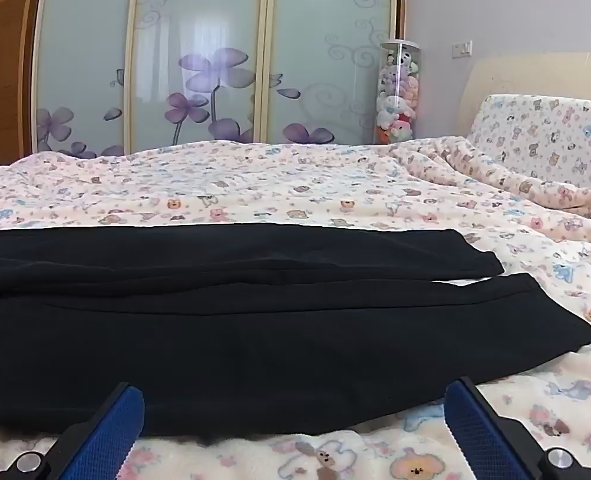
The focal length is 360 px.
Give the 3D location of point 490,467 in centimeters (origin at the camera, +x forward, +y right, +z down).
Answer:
(6.7, 4.9, 5.5)

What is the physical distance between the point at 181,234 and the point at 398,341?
307mm

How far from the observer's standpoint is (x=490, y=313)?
30.6 centimetres

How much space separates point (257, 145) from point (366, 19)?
59.25 inches

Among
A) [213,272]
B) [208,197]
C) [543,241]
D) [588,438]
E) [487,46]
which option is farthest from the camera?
[487,46]

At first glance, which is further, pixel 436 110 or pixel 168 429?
pixel 436 110

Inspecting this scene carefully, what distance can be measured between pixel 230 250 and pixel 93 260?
6.48 inches

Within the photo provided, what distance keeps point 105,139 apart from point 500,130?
2.144 meters

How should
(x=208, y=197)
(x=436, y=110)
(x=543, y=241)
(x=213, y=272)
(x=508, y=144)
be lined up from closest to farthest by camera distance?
(x=213, y=272)
(x=543, y=241)
(x=208, y=197)
(x=508, y=144)
(x=436, y=110)

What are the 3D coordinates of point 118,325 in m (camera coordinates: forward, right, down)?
(0.271, -0.148, 0.068)

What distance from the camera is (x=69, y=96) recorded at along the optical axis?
74.55 inches

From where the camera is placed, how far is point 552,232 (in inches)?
21.42

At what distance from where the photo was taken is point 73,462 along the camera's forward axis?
0.057 meters

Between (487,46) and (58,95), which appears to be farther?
(58,95)

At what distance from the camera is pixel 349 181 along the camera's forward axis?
2.853ft

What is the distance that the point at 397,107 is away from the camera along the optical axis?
1.972 meters

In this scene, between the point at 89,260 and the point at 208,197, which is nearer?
the point at 89,260

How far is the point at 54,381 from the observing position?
19.5 centimetres

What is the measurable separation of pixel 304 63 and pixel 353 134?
565 millimetres

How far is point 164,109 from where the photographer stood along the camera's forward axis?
2.048m

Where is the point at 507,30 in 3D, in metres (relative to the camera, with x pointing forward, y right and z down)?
(1.198, 0.908, -0.943)

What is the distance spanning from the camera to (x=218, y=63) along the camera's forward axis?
2.010 metres

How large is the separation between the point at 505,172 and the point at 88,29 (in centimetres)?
238.8
